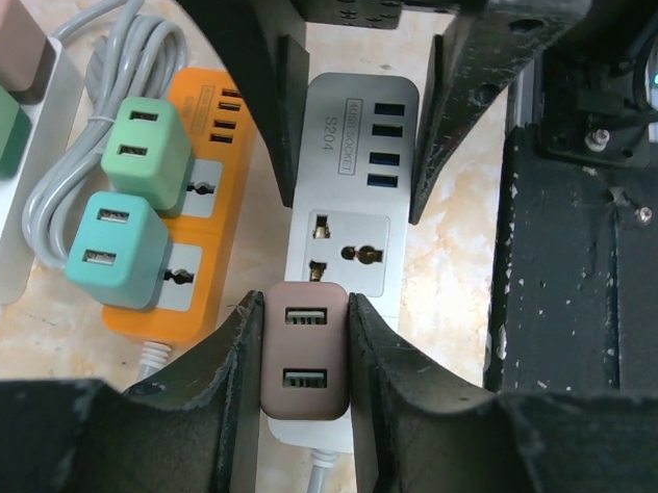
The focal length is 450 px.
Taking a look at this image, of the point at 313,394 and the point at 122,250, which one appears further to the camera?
the point at 122,250

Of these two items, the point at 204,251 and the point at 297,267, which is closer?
the point at 297,267

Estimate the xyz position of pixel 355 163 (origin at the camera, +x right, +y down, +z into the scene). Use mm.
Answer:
(11, -34, 187)

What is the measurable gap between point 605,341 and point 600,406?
25.7cm

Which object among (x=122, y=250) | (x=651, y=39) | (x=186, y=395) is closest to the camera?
(x=186, y=395)

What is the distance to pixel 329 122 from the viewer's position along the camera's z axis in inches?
7.42

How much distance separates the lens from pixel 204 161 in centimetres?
23.8

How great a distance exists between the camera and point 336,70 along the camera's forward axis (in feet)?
1.006

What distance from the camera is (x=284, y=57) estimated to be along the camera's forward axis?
149 millimetres

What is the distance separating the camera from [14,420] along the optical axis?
1.22 inches

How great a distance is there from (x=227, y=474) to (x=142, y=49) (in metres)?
0.257

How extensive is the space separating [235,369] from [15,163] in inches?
8.38

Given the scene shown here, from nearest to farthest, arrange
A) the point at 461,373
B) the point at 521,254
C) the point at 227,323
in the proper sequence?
1. the point at 227,323
2. the point at 461,373
3. the point at 521,254

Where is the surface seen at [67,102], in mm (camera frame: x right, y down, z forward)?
(-162, -89, 268)

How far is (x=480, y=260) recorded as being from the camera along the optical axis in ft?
0.871

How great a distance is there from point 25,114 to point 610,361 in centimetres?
34.2

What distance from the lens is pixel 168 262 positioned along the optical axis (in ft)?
0.711

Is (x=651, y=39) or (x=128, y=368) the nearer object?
(x=128, y=368)

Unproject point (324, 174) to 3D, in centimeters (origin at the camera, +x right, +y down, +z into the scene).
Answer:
(-0.2, -3.0, 18.8)

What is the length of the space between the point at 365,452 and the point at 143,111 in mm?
172

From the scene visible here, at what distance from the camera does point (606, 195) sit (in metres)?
0.282

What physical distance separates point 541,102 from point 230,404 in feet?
0.981

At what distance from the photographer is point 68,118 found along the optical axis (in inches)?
10.65
